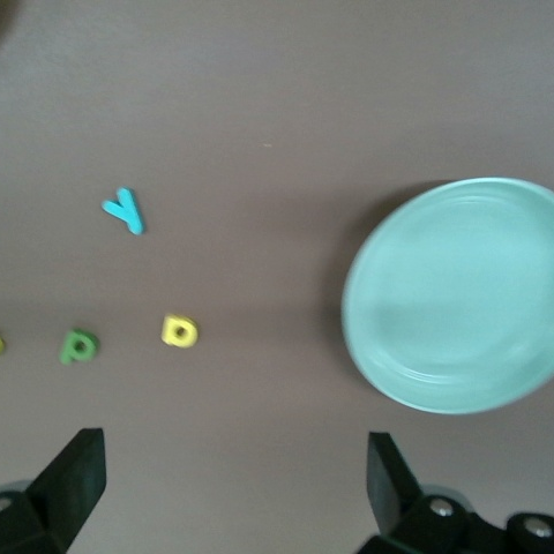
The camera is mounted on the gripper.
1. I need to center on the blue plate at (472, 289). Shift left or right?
To center on the blue plate at (472, 289), the arm must translate right.
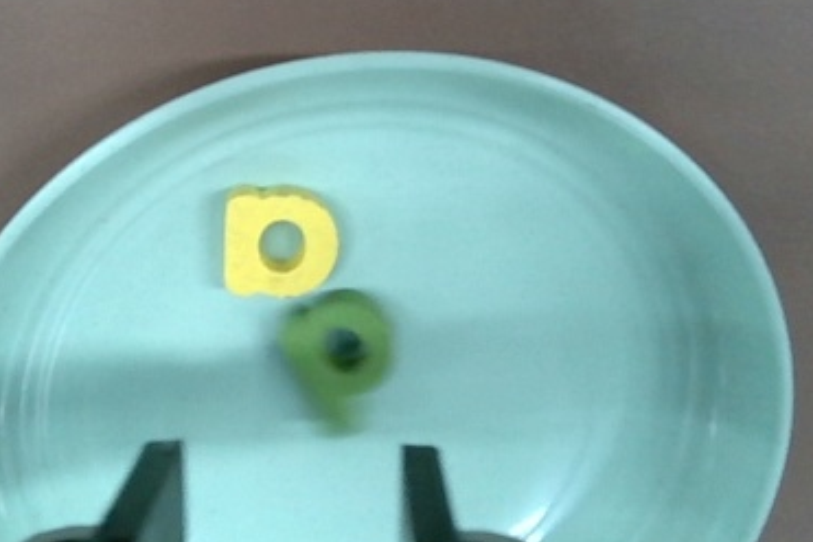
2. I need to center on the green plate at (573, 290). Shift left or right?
To center on the green plate at (573, 290), the arm must translate right.
